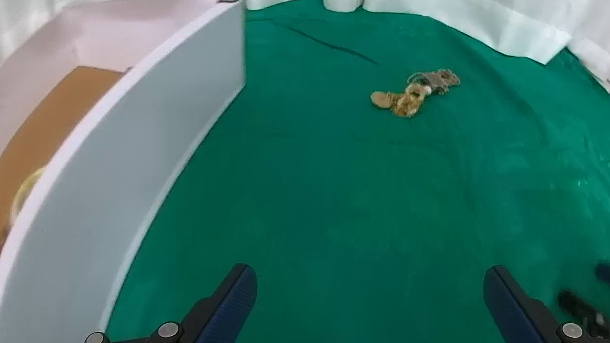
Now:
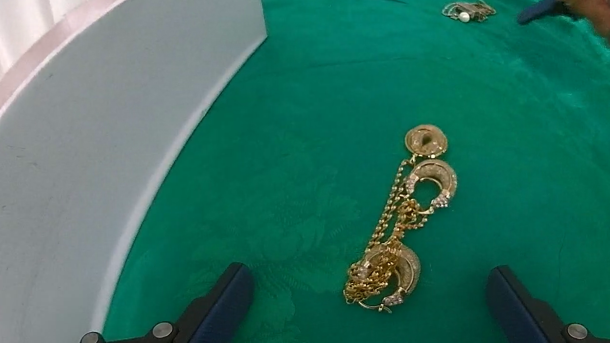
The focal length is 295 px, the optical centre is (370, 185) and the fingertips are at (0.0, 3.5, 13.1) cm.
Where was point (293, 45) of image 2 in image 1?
[266, 100]
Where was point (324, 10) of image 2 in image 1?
[301, 60]
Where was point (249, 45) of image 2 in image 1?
[227, 98]
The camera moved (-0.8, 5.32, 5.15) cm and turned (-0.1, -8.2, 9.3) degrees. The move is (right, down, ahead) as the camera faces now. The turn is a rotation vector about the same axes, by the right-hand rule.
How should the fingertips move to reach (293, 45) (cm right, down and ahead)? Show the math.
Same point in image 1: (266, 100)
Lens distortion: too large to triangulate
Depth ≈ 22.3 cm
Right of the camera ≈ -6.5 cm
Down from the camera ≈ -11.8 cm
Offset = (right, down, depth) − fingertips = (-6.5, -11.8, 22.3) − (0.0, 3.5, 13.1) = (-6.5, -15.3, 9.2) cm
Is that point where the fingertips would close? no
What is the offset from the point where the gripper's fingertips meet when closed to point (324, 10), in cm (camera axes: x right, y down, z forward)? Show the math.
Same point in image 1: (301, 60)
Lens distortion: too large to triangulate
Depth ≈ 27.1 cm
Right of the camera ≈ -4.8 cm
Down from the camera ≈ -18.6 cm
Offset = (right, down, depth) − fingertips = (-4.8, -18.6, 27.1) − (0.0, 3.5, 13.1) = (-4.8, -22.1, 14.0) cm
Is that point where the fingertips would close? no
